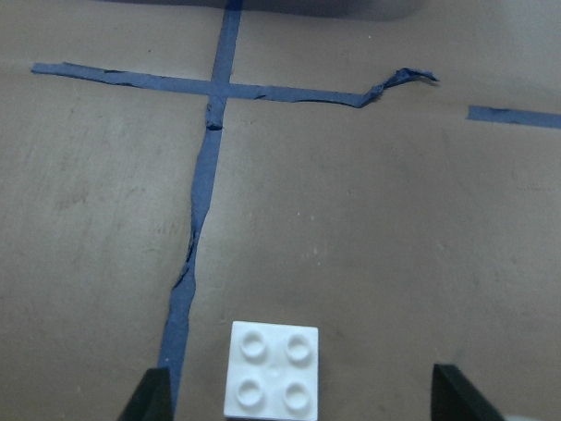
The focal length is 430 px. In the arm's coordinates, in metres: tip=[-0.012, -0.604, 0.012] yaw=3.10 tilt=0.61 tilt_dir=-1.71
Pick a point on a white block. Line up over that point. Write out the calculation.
White block: at (272, 379)
Spot straight below the gripper: (298, 377)
Error right in the image ≈ -0.011 m
Error up in the image ≈ -0.001 m
Image right, in the arm's axes = (cos(yaw), sin(yaw)) = (cos(3.10), sin(3.10)) = (-0.999, 0.042)
Image up, in the arm's axes = (-sin(yaw), cos(yaw)) = (-0.042, -0.999)
Move = error right · image right + error up · image up = -0.011 · (-0.999, 0.042) + (-0.001) · (-0.042, -0.999) = (0.011, 0.001) m
Goal = tip + move = (-0.012, -0.604) + (0.011, 0.001) = (-0.001, -0.603) m
Distance to move = √(0.011² + 0.001²) = 0.011 m
Already lined up (within 0.02 m)? 0.011 < 0.02, so yes
